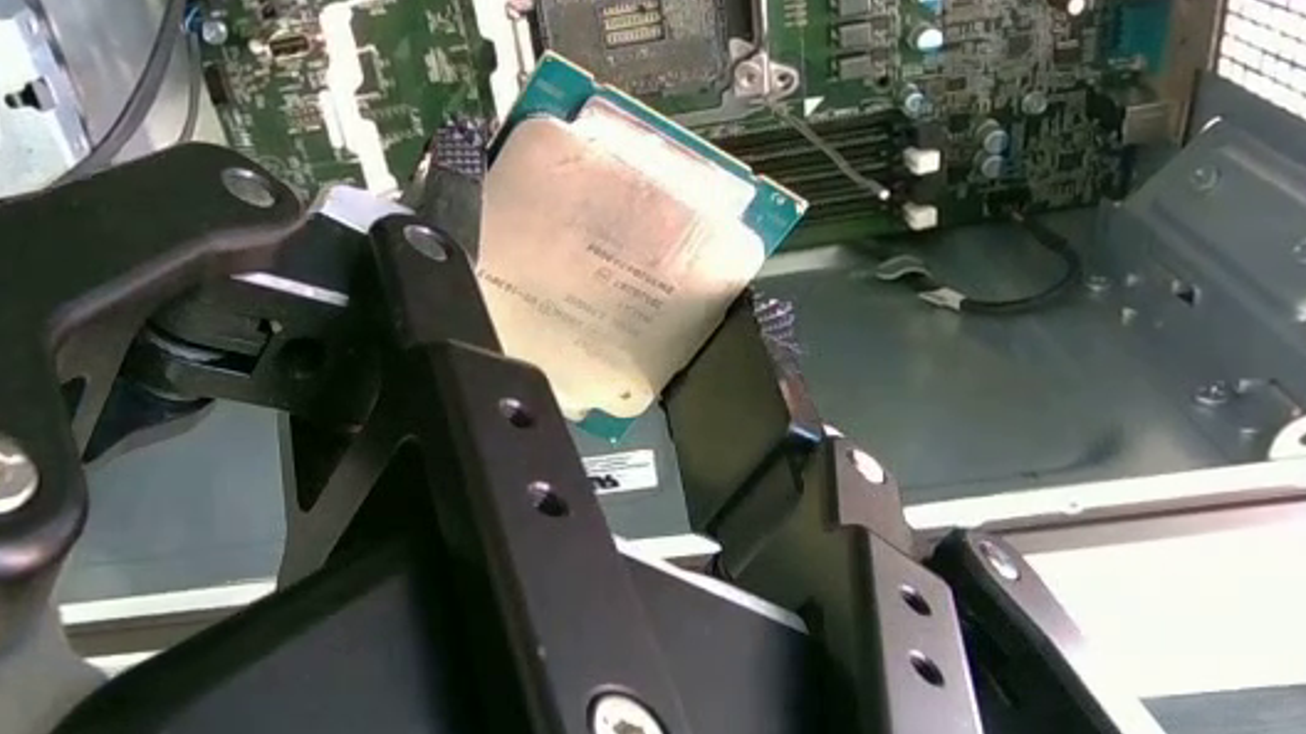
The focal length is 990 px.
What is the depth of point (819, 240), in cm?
35.2
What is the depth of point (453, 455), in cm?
8.0
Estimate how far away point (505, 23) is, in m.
0.309
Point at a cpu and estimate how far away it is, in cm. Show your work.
Location: (639, 255)
Opposite edges: (482, 184), (715, 325)
Span in the image = sqrt((715 - 482)**2 + (325 - 184)**2) = 272 px
Real span ~ 4.1 cm
Distance = focal length * real span / span in the image = 990 * 4.1 / 272 = 14.9 cm
